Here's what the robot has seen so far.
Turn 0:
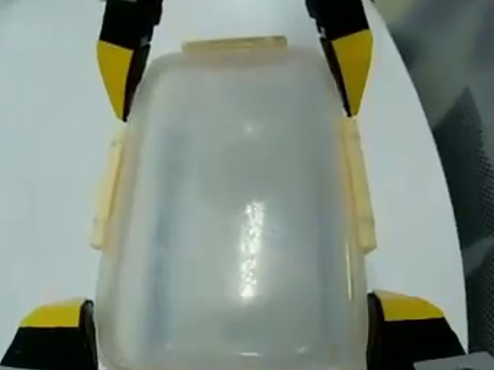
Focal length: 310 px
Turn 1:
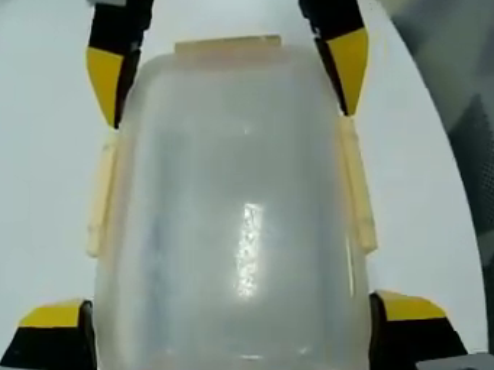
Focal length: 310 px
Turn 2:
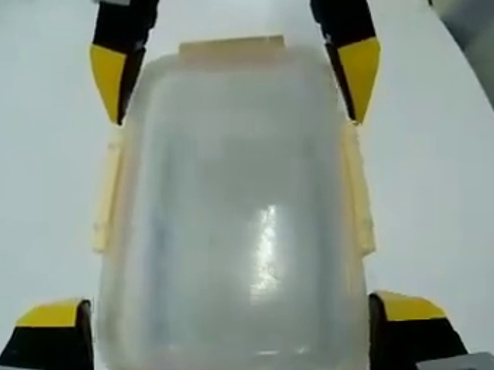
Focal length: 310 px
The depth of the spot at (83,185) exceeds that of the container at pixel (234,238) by 4 cm.
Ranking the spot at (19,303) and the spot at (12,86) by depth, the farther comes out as the spot at (12,86).
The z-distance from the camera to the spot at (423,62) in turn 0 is 25 cm.
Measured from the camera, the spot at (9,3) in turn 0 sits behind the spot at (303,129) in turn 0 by 21 cm.
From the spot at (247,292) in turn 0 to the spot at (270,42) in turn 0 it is 15 cm.
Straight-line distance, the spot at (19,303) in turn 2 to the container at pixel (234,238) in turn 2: 18 cm.
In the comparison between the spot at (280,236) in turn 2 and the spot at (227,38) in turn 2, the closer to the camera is the spot at (280,236) in turn 2.
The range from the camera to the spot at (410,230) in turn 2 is 18 cm.
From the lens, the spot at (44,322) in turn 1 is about 8 cm away.
